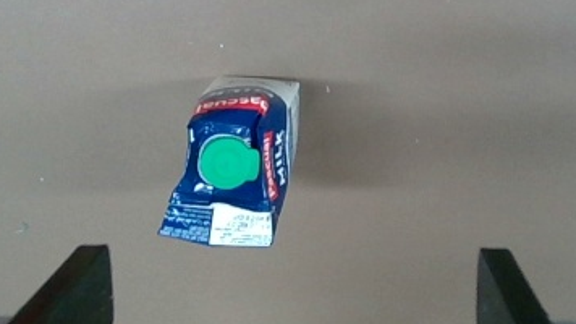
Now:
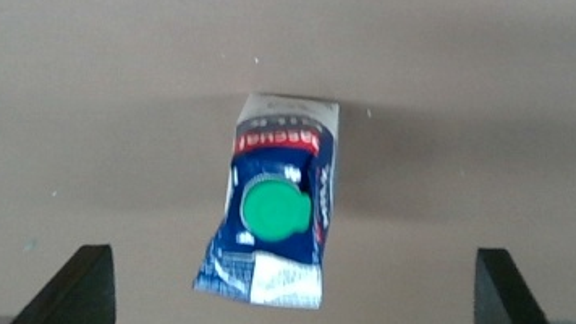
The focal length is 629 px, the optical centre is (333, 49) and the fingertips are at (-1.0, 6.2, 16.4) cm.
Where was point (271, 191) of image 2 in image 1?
[224, 146]
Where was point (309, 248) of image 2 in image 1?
[260, 196]
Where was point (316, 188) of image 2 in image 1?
[266, 145]
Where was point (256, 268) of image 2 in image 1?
[214, 215]
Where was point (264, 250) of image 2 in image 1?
[221, 200]
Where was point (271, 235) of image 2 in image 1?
[224, 184]
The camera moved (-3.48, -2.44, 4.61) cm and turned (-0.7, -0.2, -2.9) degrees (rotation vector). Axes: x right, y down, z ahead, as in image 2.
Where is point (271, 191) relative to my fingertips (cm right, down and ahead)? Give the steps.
In image 1: (224, 146)
Lens distortion: small
Without the rotation = (224, 146) rotated by (0.7, 0.2, 2.9) degrees = (222, 133)
Parallax in y = 133 − 191 = -58 px
Pixels from centre = 133 − 49 = 84 px
Depth = (focal length × move down − pixels from centre × move ahead) / parallax = (629 × (-2.44) − 84 × 4.61) / (-58) = (-1534.76 − 387.24) / (-58) = -1922 / (-58) = 33.1 cm
Right of the camera = (x − centre x) × depth / focal length = (271 − 333) × 33.1 / 629 = -3.3 cm
Down from the camera = (y − centre y) × depth / focal length = (191 − 49) × 33.1 / 629 = 7.5 cm
Offset = (right, down, depth) − fingertips = (-3.3, 7.5, 33.1) − (-1.0, 6.2, 16.4) = (-2.3, 1.3, 16.7) cm
Between the fingers? no
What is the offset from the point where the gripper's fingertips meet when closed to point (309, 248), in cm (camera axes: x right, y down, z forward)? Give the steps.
In image 1: (260, 196)
Lens distortion: small
Without the rotation = (260, 196) rotated by (0.7, 0.2, 2.9) degrees = (255, 184)
Parallax in y = 184 − 248 = -64 px
Pixels from centre = 184 − 49 = 135 px
Depth = (focal length × move down − pixels from centre × move ahead) / parallax = (629 × (-2.44) − 135 × 4.61) / (-64) = (-1534.76 − 622.35) / (-64) = -2157.11 / (-64) = 33.7 cm
Right of the camera = (x − centre x) × depth / focal length = (309 − 333) × 33.7 / 629 = -1.3 cm
Down from the camera = (y − centre y) × depth / focal length = (248 − 49) × 33.7 / 629 = 10.7 cm
Offset = (right, down, depth) − fingertips = (-1.3, 10.7, 33.7) − (-1.0, 6.2, 16.4) = (-0.3, 4.5, 17.3) cm
Between the fingers? no
